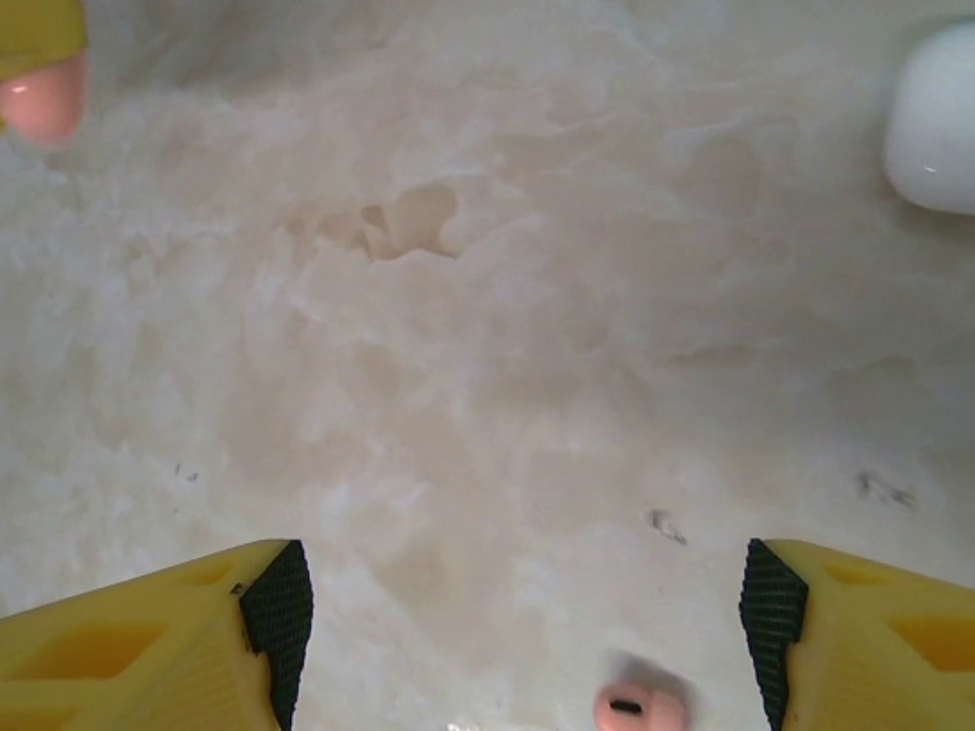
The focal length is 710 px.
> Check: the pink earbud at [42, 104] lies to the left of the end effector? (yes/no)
Yes.
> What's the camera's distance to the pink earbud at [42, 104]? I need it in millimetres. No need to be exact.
Around 187 millimeters.
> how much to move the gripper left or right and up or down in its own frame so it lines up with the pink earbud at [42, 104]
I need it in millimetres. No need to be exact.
Left by 130 millimeters and up by 41 millimeters.
